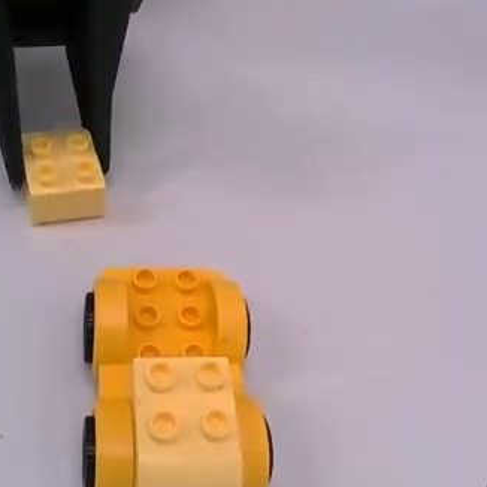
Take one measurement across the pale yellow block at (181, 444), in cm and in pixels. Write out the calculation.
True size ≈ 3.2 cm
Edge pixels: (135, 444), (239, 444)
Apparent size = 239 − 135 = 104 px
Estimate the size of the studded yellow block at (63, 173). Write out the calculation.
True size ≈ 3.8 cm
Edge pixels: (60, 132), (68, 220)
Apparent size = √((68 − 60)² + (220 − 132)²) = 88 px
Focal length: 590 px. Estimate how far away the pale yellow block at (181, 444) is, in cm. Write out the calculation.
Distance from the camera = focal length × true size / apparent size = 590 × 3.2 / 104 = 18.2 cm
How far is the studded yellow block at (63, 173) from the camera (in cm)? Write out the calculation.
Distance from the camera = focal length × true size / apparent size = 590 × 3.8 / 88 = 25.5 cm
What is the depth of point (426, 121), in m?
0.356
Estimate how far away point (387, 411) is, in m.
0.237
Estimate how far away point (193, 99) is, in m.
0.325
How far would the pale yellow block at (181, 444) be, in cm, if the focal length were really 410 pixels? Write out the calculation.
Distance from the camera = focal length × true size / apparent size = 410 × 3.2 / 104 = 12.6 cm
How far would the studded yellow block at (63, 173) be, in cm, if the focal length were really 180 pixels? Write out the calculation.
Distance from the camera = focal length × true size / apparent size = 180 × 3.8 / 88 = 7.8 cm
